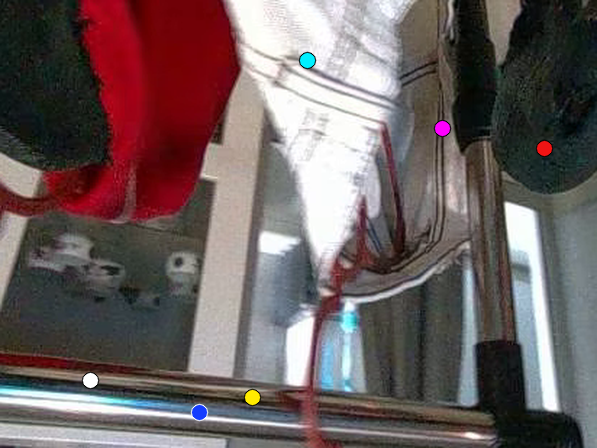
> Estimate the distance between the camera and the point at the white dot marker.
21.2 cm.
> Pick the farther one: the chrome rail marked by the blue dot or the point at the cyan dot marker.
The chrome rail marked by the blue dot.
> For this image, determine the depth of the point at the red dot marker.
7.9 cm.
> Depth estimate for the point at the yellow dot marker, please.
23.0 cm.
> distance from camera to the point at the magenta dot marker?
37.6 cm.
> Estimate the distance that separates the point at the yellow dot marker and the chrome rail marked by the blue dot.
2.1 cm.
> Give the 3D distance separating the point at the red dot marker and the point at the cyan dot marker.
11.3 cm.
